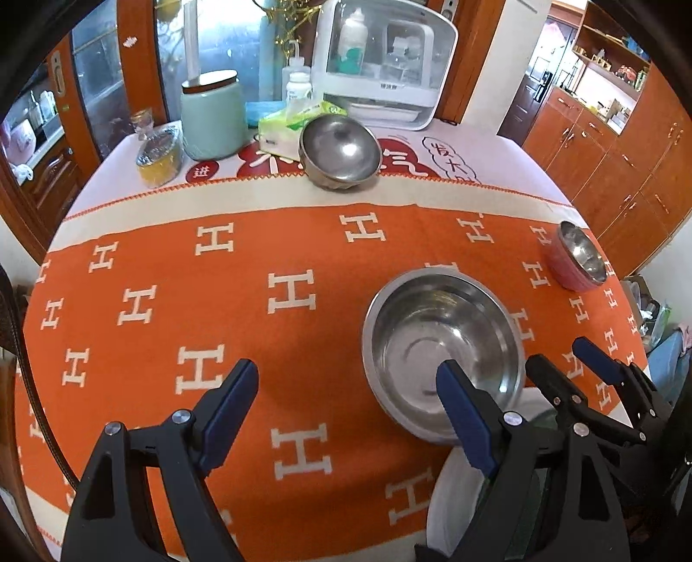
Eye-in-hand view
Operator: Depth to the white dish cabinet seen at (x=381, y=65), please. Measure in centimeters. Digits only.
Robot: 36.1
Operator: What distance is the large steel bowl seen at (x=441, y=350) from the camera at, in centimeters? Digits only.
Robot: 24.4
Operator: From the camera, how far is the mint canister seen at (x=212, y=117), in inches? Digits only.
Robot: 11.5
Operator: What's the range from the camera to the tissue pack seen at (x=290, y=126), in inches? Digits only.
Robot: 12.7
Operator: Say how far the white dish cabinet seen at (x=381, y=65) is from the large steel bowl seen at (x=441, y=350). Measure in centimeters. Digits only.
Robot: 50.1
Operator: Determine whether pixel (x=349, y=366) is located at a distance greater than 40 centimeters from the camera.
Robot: Nope.
